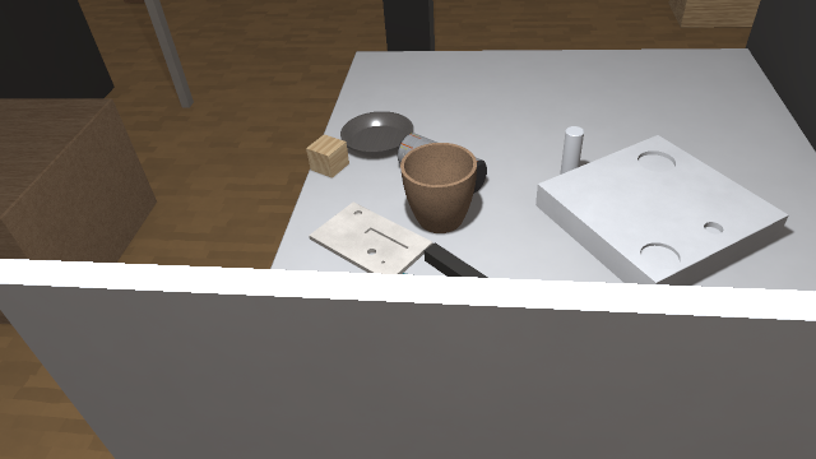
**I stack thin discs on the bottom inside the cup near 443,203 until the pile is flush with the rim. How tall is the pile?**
around 3.4 inches

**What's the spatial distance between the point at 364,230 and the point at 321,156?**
around 6.2 inches

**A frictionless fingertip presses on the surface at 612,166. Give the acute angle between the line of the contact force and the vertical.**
around 0 degrees

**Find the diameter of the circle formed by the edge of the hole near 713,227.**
around 0.9 inches

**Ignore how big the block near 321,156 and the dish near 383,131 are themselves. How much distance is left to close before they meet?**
around 0.4 inches

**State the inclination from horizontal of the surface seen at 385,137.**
around 0 degrees

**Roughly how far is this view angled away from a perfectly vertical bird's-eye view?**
around 48 degrees

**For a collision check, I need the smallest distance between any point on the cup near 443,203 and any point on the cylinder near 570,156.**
around 5.5 inches

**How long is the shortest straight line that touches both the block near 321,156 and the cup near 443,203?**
around 5.8 inches

